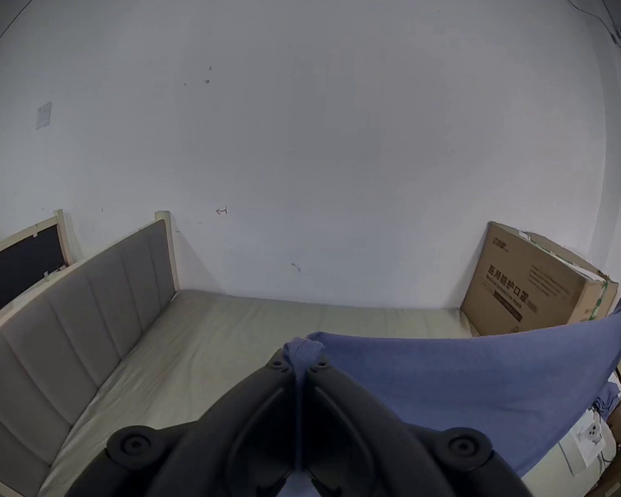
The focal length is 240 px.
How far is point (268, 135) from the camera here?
822 millimetres

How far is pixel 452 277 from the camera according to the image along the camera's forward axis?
3.424ft

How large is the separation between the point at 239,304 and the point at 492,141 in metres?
1.366

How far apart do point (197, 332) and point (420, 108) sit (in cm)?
122.7

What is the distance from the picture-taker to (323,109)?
787 millimetres

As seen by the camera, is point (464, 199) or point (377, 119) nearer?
point (377, 119)

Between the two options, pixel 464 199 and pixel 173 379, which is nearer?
pixel 173 379

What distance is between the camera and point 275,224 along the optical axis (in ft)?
3.116

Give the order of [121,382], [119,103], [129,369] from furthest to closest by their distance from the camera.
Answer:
[119,103], [129,369], [121,382]

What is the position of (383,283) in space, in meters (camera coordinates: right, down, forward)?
(0.337, 0.162, 1.047)

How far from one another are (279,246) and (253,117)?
535mm

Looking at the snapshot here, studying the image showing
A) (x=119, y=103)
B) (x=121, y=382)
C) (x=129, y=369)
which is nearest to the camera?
(x=121, y=382)

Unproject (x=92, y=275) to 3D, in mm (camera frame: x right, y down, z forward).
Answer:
(-617, 78, 477)

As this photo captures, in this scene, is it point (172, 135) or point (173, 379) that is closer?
point (173, 379)

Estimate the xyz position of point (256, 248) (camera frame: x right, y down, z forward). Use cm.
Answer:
(-23.0, -0.2, 98.6)

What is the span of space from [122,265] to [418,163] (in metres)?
1.152

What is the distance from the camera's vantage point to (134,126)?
0.770 m

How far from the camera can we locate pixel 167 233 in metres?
0.918

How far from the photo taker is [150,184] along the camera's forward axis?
87.1 cm

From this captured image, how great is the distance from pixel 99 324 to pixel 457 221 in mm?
1413

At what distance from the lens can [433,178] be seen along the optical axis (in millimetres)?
873

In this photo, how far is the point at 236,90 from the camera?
0.750m

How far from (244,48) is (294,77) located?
246 mm
